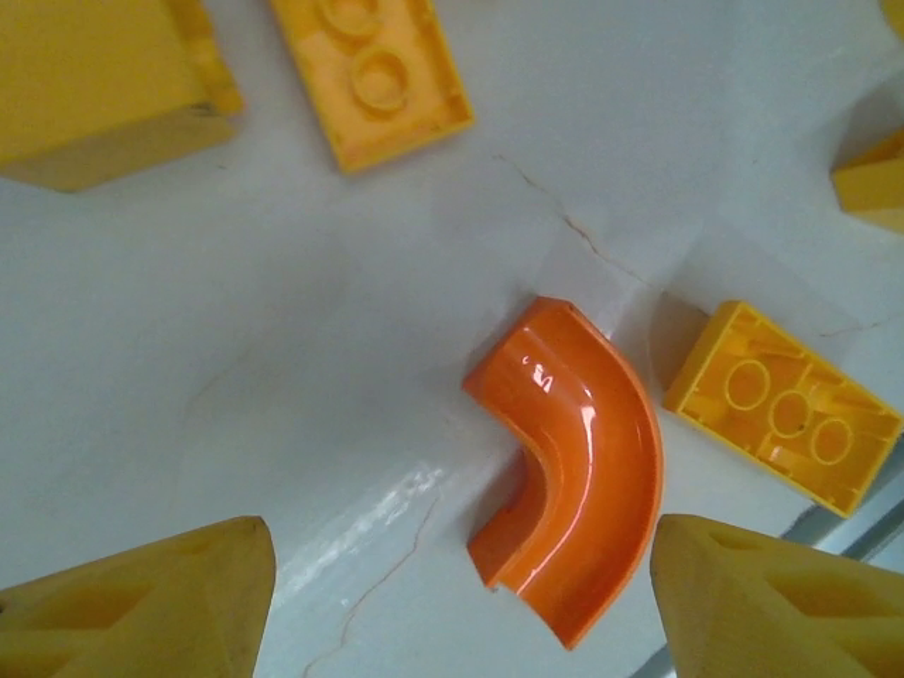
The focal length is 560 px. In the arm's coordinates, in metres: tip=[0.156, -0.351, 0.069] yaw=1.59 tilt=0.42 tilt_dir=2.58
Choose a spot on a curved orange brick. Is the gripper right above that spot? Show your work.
Curved orange brick: pixel (567, 547)
Going straight down, the gripper lands at: (413, 454)
Error right in the picture ≈ 0.039 m
Error up in the picture ≈ -0.025 m
Picture right, in the arm's axes = (cos(yaw), sin(yaw)) = (cos(1.59), sin(1.59)) = (-0.019, 1.000)
Picture up, in the arm's axes = (-sin(yaw), cos(yaw)) = (-1.000, -0.019)
Move = error right · picture right + error up · picture up = 0.039 · (-0.019, 1.000) + (-0.025) · (-1.000, -0.019) = (0.024, 0.039) m
Goal = tip + move = (0.156, -0.351) + (0.024, 0.039) = (0.180, -0.312) m
Distance to move = √(0.024² + 0.039²) = 0.046 m
Lined up (within 0.02 m)? 0.046 ≥ 0.02, so no
